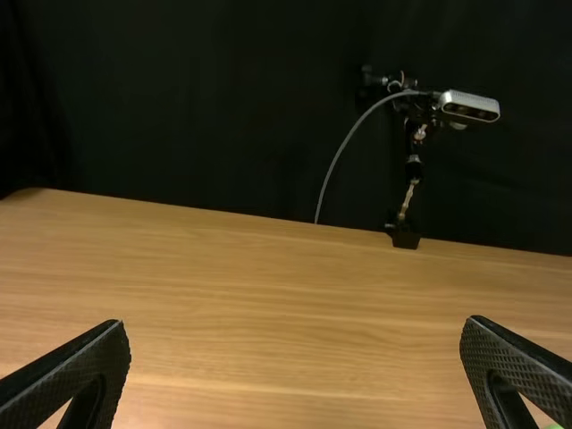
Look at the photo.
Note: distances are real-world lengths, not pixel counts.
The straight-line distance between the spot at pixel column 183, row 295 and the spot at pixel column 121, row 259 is 11.1 centimeters.
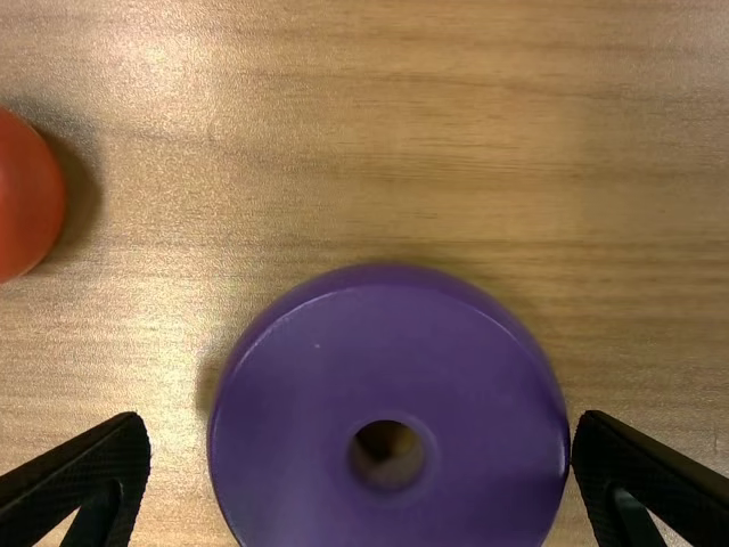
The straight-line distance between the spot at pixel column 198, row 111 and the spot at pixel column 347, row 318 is 6.4 centimeters.
